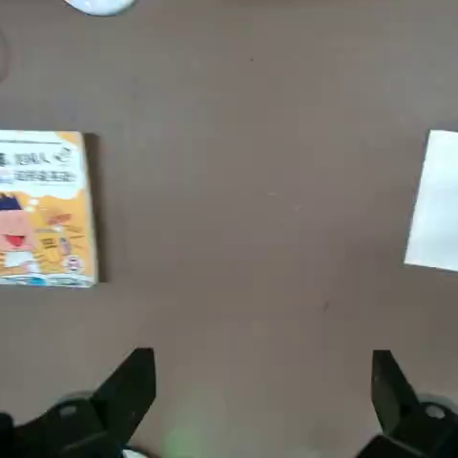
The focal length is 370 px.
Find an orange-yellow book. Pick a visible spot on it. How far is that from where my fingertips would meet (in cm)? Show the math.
Where the fingertips would meet: at (265, 354), depth ~ 15.6 cm
Orange-yellow book: at (36, 233), depth ~ 55.2 cm
Ahead = object depth - fingertip depth = 55.2 - 15.6 = 39.6 cm
Right of the fingertips ~ -36.5 cm
Down from the fingertips ~ -5.2 cm
Total distance = sqrt(ahead**2 + right**2 + down**2) = sqrt(39.6**2 + (-36.5)**2 + (-5.2)**2) = 54.1 cm
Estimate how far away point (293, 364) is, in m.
0.636
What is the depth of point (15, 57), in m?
0.521
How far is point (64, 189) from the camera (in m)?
0.536
